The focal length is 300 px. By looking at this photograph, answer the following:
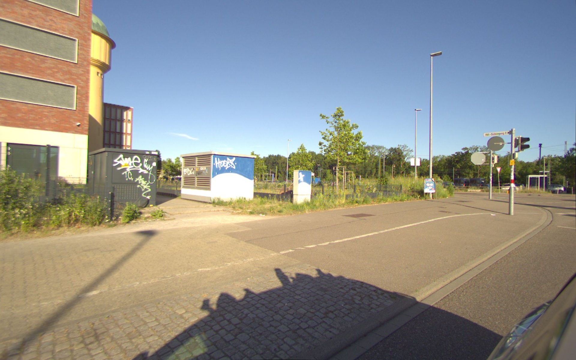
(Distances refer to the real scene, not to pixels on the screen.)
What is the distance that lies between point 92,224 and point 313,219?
5.79m

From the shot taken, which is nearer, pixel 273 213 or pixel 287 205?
pixel 273 213

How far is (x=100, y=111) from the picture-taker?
227 ft

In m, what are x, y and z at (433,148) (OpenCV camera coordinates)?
(9.19, -1.66, 18.28)

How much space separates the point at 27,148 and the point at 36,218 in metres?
15.5

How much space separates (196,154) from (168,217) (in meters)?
4.21

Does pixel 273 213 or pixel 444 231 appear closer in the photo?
pixel 444 231

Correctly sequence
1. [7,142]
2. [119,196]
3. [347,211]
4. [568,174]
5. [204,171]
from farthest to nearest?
[568,174]
[7,142]
[204,171]
[347,211]
[119,196]

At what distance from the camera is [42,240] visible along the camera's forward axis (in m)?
5.81

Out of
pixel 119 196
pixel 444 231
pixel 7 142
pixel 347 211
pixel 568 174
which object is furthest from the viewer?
pixel 568 174

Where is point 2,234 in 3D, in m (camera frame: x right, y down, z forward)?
(-5.60, 1.10, 5.93)

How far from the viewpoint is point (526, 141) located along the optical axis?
11.8 metres

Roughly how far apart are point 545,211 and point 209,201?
14.3 meters

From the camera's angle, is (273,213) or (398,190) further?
(398,190)

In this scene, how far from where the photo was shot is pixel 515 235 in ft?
25.2

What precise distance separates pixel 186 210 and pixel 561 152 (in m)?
52.8

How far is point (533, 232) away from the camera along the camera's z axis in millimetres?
8343

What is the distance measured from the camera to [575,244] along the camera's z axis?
21.9ft

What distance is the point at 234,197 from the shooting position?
12.1 m

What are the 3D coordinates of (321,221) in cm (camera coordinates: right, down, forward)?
(108, 125, 852)

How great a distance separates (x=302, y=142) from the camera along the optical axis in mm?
36765

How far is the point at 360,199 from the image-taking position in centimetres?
1356

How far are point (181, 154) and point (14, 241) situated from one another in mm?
8011
